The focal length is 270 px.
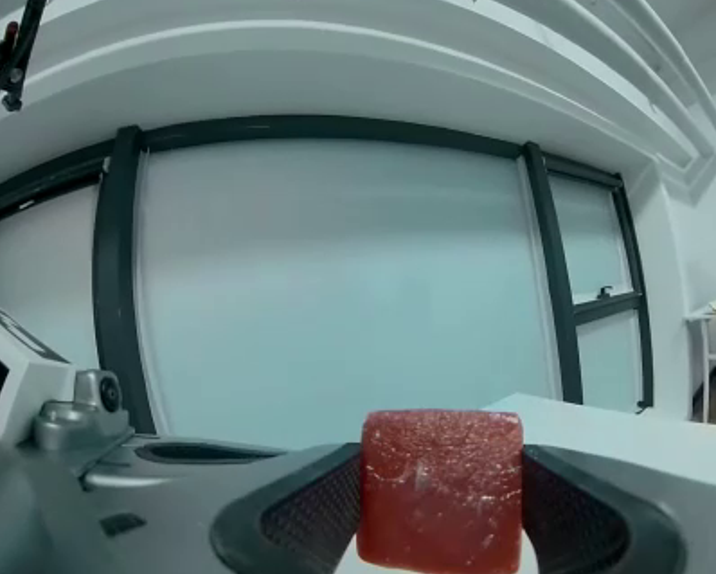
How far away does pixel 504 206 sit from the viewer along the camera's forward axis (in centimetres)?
111.1

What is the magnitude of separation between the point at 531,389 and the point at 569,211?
101.1 centimetres

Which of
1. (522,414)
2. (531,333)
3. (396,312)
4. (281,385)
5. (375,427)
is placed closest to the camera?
(375,427)

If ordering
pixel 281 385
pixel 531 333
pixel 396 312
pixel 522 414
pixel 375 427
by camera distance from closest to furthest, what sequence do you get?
pixel 375 427, pixel 522 414, pixel 281 385, pixel 396 312, pixel 531 333

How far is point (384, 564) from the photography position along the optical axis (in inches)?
3.20

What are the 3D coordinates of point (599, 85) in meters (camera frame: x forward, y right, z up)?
(0.841, 1.075, 1.052)

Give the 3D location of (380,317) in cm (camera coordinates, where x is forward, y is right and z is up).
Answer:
(94.1, 7.5, -10.5)

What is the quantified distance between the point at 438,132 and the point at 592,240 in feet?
3.62

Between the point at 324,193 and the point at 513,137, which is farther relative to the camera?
the point at 513,137

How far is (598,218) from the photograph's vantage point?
124.8 centimetres

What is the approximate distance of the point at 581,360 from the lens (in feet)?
3.57

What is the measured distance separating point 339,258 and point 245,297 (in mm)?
327

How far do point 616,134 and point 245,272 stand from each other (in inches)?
71.75

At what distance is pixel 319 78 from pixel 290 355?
2.841 feet

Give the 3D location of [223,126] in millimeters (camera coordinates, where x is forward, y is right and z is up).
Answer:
(894, -483, 549)

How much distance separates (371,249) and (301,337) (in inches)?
15.03

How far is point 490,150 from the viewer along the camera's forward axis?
1113mm

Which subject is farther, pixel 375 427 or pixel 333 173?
pixel 333 173

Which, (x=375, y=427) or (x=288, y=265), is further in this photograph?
(x=288, y=265)

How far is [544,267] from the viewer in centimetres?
107.0

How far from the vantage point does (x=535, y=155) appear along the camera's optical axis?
1078 millimetres

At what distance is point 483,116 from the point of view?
0.94 meters

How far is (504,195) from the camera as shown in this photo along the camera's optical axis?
1.12m
